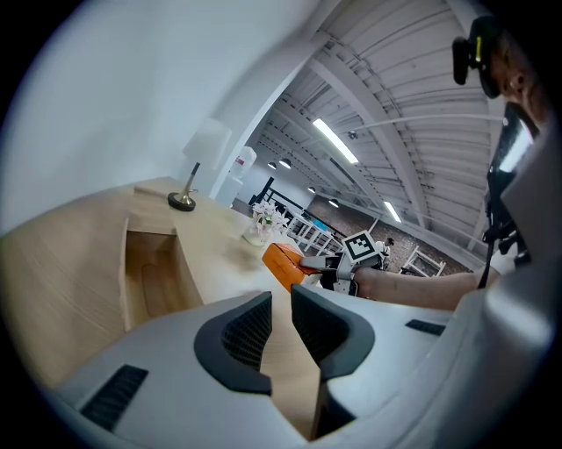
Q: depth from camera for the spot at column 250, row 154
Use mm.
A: 1644 millimeters
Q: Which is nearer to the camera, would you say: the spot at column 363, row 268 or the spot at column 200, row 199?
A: the spot at column 363, row 268
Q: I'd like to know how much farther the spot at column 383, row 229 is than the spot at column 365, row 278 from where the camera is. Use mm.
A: 3958 millimeters
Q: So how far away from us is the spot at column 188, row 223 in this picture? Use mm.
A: 433 millimeters
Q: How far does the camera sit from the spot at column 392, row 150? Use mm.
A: 1653 millimeters
